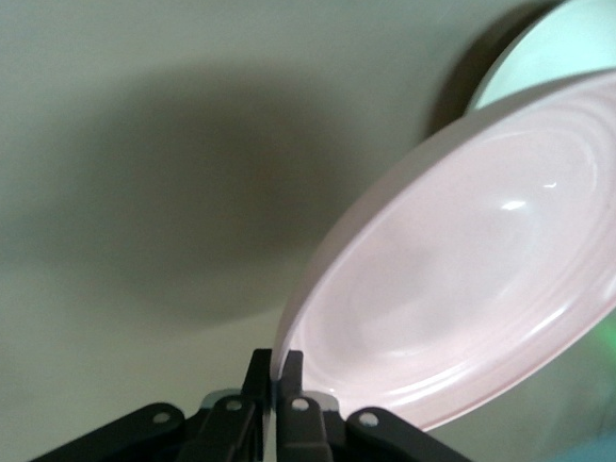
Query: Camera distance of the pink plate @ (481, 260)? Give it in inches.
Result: 7.8 in
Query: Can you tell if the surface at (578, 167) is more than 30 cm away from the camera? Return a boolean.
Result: false
